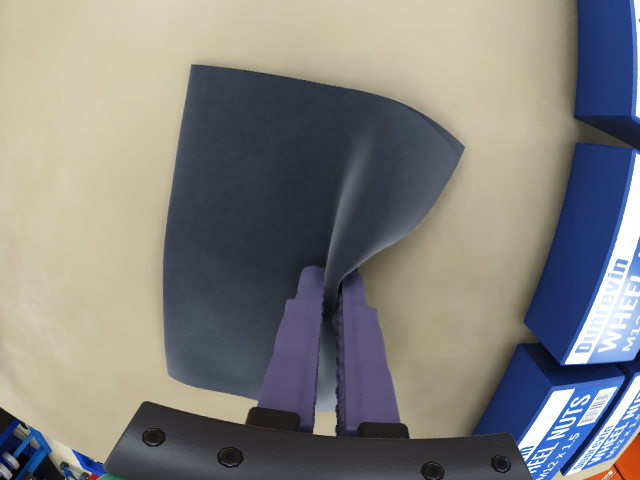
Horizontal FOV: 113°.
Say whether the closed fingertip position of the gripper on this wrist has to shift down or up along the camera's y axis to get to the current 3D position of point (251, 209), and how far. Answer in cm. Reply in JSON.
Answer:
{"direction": "up", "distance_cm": 3.8}

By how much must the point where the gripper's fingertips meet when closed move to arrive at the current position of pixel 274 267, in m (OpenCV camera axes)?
(-0.030, -0.008, 0.002)

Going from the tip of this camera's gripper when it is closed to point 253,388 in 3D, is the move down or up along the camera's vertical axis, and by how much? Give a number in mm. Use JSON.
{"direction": "down", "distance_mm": 76}

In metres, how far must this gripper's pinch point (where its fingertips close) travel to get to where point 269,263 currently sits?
0.034

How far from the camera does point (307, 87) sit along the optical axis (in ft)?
0.464

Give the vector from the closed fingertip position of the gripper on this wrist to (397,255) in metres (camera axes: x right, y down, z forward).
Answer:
(0.036, -0.014, 0.004)

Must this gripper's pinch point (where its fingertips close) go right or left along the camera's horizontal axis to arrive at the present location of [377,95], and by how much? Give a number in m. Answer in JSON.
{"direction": "right", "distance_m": 0.021}

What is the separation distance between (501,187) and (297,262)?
0.388ft

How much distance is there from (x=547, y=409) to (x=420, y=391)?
8.8 centimetres

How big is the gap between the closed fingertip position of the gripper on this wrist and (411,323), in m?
0.058

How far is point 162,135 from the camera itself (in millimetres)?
156

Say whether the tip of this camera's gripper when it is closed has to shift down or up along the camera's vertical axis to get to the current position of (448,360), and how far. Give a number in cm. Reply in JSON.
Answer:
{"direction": "down", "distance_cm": 5.7}

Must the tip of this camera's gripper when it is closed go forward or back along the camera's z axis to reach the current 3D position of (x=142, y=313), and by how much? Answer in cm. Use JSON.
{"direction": "forward", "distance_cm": 2.3}

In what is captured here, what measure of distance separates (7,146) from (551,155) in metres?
0.369

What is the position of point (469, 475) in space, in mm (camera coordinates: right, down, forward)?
(28, 44, 45)

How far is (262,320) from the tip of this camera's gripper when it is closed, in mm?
49

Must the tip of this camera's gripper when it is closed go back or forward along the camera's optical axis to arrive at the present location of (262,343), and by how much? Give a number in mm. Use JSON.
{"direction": "forward", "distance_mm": 22}

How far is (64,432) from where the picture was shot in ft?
0.831

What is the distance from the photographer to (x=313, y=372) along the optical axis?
0.289 ft

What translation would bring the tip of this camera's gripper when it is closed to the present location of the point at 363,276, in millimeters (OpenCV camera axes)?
(18, -2, 9)
